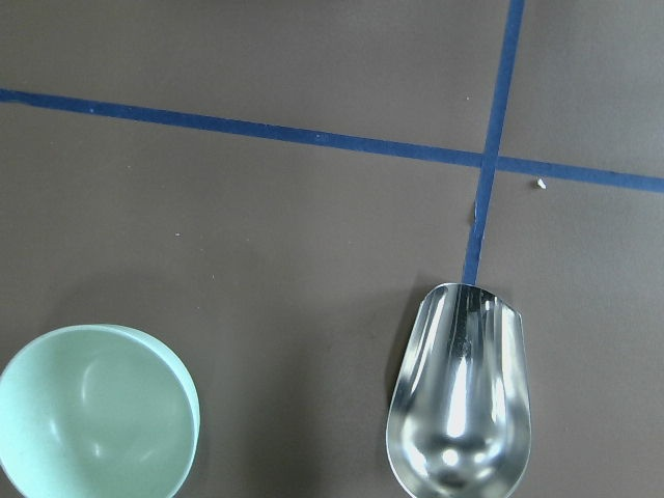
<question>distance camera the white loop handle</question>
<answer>no white loop handle visible</answer>
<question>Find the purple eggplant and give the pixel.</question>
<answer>purple eggplant not found</answer>
